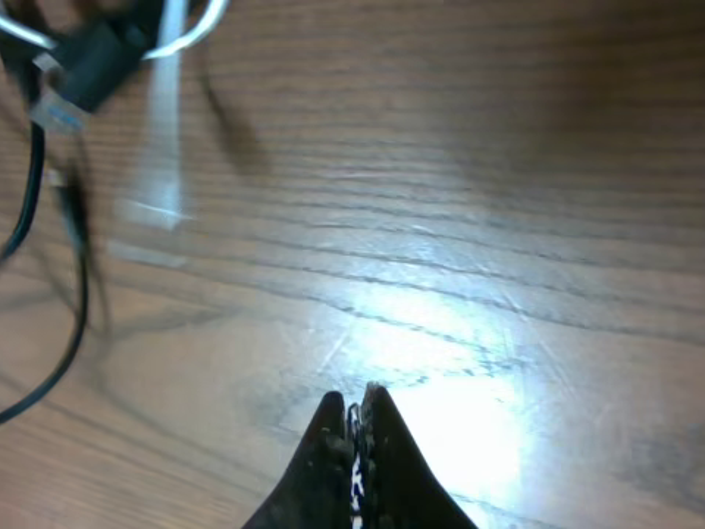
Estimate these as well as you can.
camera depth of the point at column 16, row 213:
209 mm
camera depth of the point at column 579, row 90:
124 mm
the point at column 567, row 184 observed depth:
132 mm
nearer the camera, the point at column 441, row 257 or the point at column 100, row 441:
the point at column 441, row 257
